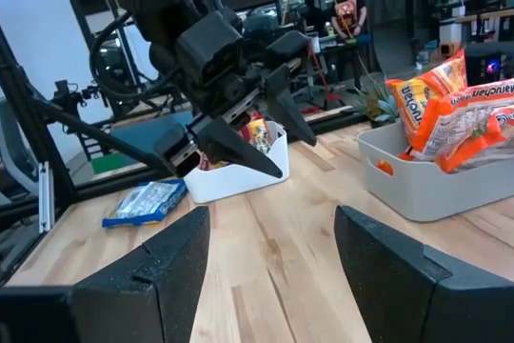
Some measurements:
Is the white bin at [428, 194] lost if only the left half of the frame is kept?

yes

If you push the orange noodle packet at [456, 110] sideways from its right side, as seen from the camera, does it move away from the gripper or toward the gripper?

toward the gripper

